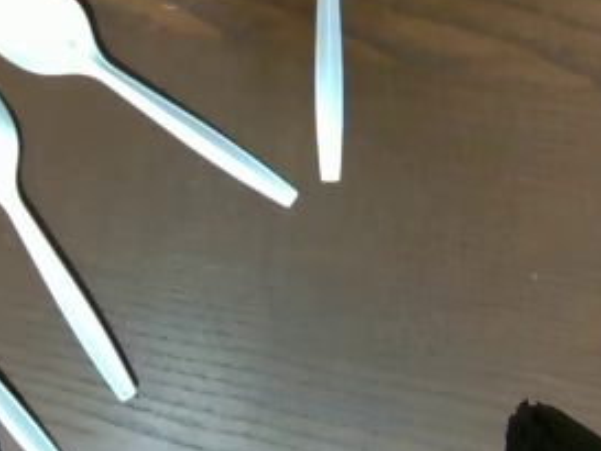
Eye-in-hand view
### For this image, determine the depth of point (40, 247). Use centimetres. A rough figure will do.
Approximately 30 centimetres.

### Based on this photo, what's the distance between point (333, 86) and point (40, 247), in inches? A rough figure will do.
Approximately 6 inches.

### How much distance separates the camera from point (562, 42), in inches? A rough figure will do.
Approximately 12 inches.

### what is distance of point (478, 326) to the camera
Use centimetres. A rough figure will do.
Approximately 32 centimetres.

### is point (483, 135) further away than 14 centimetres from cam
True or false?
True.

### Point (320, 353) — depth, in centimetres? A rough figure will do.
Approximately 31 centimetres.

